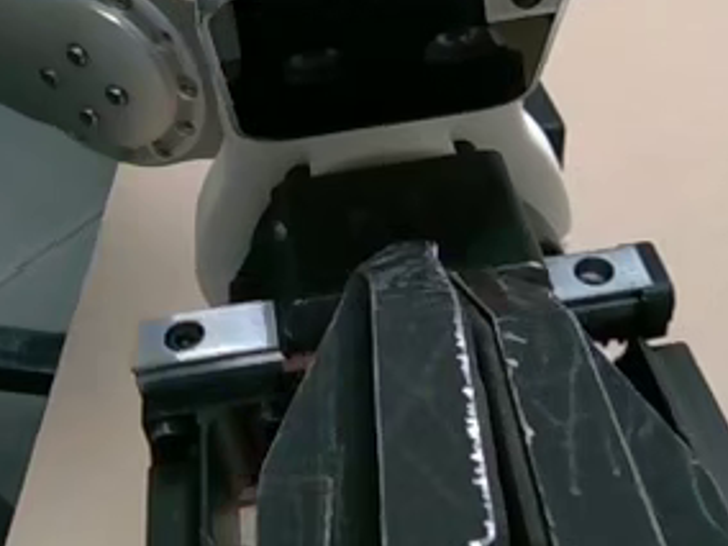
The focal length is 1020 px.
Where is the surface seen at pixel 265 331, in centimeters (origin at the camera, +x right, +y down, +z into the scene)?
(-1.2, 0.7, 12.6)

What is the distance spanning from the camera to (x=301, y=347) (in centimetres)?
12.5

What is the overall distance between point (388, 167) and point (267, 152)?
0.02m

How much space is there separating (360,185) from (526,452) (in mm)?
85

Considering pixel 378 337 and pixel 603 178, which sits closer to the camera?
pixel 378 337

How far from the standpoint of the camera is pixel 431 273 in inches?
3.28

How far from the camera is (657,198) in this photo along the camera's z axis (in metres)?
0.38

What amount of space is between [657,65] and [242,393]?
348 mm

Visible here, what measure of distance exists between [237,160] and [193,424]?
44mm

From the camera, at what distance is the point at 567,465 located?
6.6cm

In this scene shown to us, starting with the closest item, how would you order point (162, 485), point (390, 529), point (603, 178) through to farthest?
point (390, 529)
point (162, 485)
point (603, 178)

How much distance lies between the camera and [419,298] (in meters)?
0.08

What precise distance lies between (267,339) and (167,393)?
0.01 meters

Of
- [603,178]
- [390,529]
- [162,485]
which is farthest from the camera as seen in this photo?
[603,178]

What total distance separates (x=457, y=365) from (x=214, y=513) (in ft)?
0.19

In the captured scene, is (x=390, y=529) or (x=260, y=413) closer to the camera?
(x=390, y=529)

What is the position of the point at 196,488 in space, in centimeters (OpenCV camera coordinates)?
(-2.0, 2.6, 12.3)

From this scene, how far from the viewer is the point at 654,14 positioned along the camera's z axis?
0.45 meters

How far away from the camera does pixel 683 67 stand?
16.91 inches

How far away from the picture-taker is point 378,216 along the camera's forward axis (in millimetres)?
144

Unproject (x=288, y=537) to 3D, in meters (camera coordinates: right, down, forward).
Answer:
(-0.005, 0.016, 0.064)

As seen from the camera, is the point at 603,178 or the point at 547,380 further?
the point at 603,178

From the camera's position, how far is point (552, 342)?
0.08m
